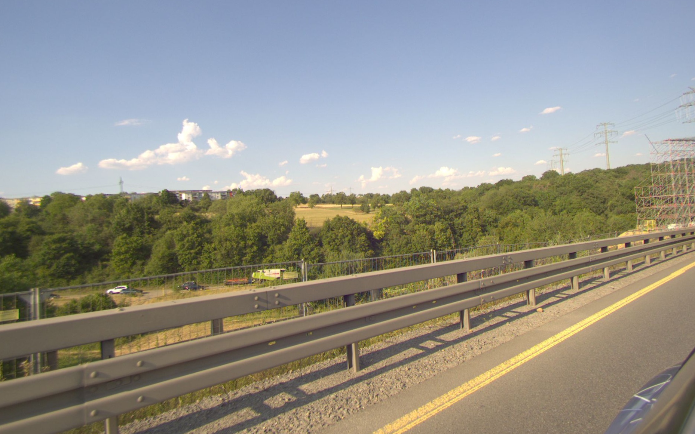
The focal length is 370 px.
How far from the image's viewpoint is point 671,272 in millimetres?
9233

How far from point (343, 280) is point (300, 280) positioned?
6.66 m

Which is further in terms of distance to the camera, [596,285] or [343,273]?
[343,273]

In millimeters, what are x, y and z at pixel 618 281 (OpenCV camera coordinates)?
(5874, 1337, 8071)

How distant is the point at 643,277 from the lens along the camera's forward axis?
340 inches

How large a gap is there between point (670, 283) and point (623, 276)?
0.99 metres

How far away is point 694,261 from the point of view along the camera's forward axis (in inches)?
438

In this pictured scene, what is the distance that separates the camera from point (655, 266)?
10.2 m

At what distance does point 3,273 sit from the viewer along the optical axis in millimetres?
26204

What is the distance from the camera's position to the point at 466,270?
66.7 metres

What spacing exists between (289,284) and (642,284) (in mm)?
52488

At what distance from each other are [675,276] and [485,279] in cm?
416

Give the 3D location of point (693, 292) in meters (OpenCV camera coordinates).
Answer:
(6.49, 1.35, 6.99)

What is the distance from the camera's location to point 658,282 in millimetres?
7977

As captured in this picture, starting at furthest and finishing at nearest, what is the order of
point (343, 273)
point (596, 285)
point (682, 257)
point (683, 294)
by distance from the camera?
point (343, 273) > point (682, 257) > point (596, 285) > point (683, 294)

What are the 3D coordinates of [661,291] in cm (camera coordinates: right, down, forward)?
(589, 135, 699)

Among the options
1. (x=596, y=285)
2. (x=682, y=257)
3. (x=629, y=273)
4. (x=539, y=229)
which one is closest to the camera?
(x=596, y=285)

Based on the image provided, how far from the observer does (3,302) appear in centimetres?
2602

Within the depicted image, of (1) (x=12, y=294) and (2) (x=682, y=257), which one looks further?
(1) (x=12, y=294)

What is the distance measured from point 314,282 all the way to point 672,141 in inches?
2821

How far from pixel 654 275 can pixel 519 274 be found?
10.8 feet

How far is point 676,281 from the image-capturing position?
8.03 meters

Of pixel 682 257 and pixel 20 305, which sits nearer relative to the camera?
pixel 682 257
